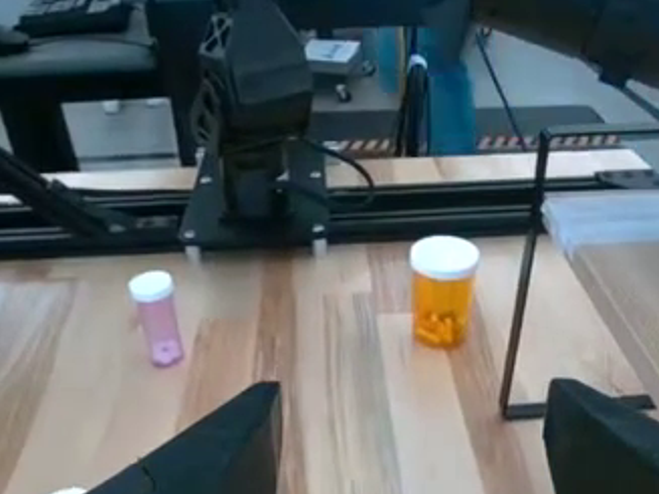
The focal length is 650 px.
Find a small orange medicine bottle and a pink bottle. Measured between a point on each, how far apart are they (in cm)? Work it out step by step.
Small orange medicine bottle: at (442, 257), depth ≈ 43.1 cm
Pink bottle: at (152, 287), depth ≈ 41.5 cm
Difference in the image plane ≈ 18.8 cm
Depth difference = 43.1 − 41.5 = 1.6 cm
Total distance = √(difference in the image plane² + depth difference²) = √(18.8² + 1.6²) = 18.9 cm
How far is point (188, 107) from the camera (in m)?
0.905
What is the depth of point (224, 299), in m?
0.507
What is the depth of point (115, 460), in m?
0.375
